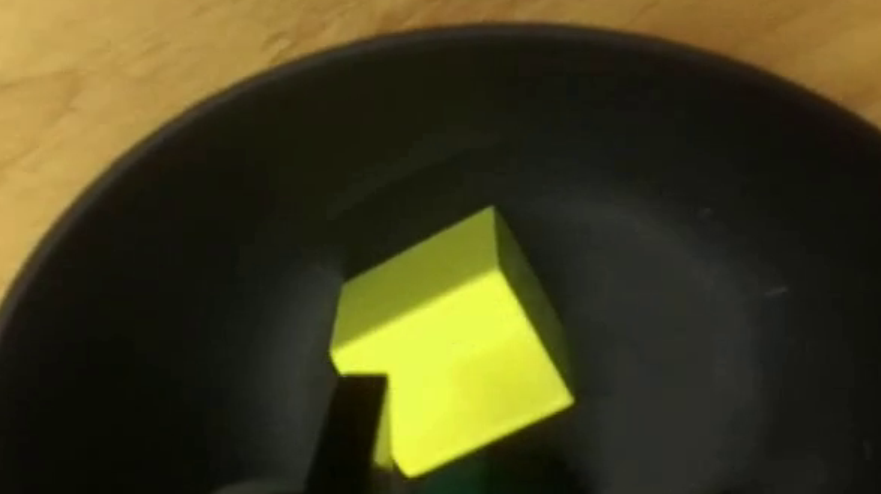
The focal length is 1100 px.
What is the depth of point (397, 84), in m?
0.166
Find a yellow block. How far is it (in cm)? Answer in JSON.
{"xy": [447, 322], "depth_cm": 18.5}
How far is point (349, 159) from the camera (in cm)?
18.9
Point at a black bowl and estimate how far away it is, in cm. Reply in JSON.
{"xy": [806, 312], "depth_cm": 19.9}
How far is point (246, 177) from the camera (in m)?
0.177
